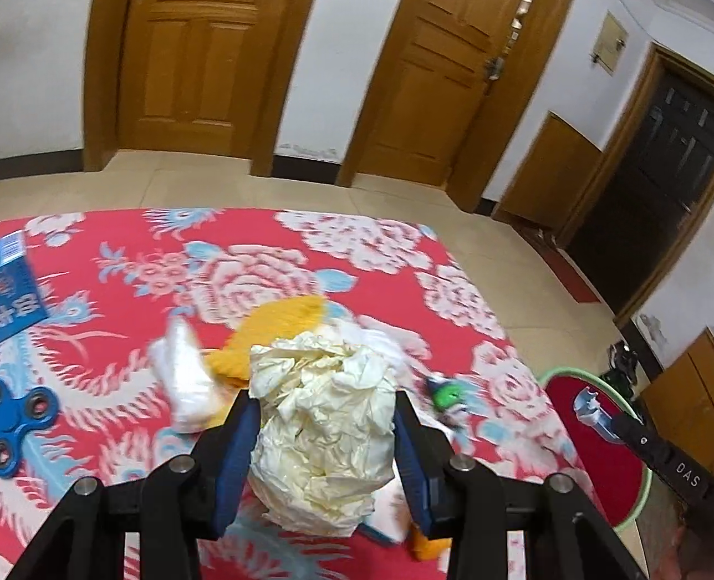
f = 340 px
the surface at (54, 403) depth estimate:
0.139 m
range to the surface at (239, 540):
0.138 m
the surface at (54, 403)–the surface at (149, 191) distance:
1.432 m
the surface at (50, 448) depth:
0.124 m
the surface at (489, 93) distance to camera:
1.840 m
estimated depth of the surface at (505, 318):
1.414 m
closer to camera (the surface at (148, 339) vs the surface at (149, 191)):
the surface at (148, 339)
